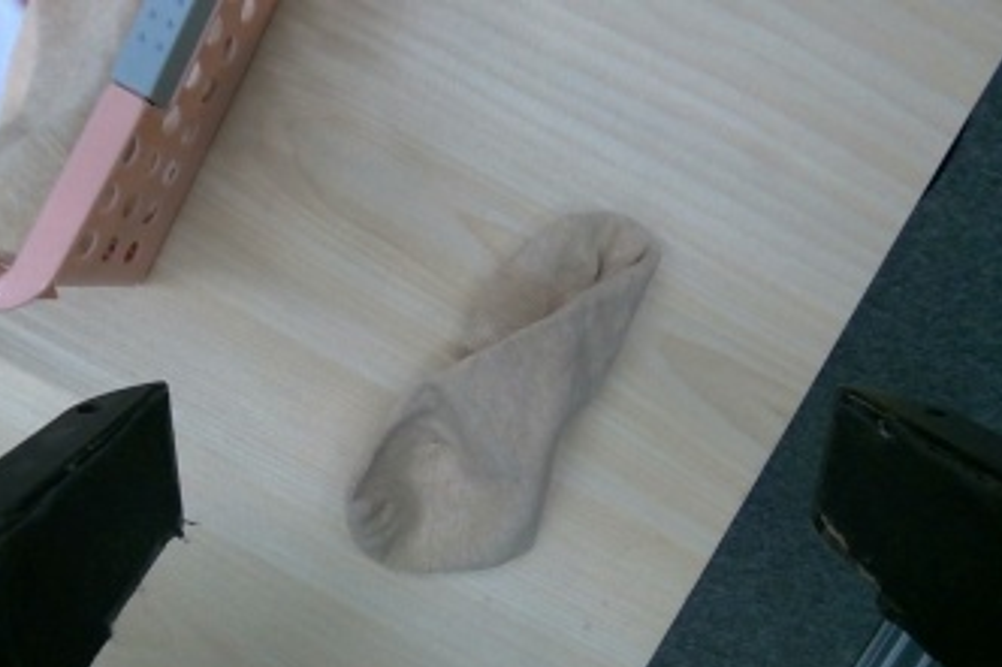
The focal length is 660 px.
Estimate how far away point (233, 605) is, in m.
0.252
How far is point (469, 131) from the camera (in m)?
0.237
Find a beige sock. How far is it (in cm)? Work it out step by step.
Pixel: (451, 490)
Opposite edges: (413, 569), (613, 214)
Size in the image = √((613 − 413)² + (569 − 214)²) = 407 px
Actual size ≈ 15.1 cm
Distance from the camera = focal length × actual size ÷ size in the image = 660 × 15.1 ÷ 407 = 24.5 cm
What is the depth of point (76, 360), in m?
0.246
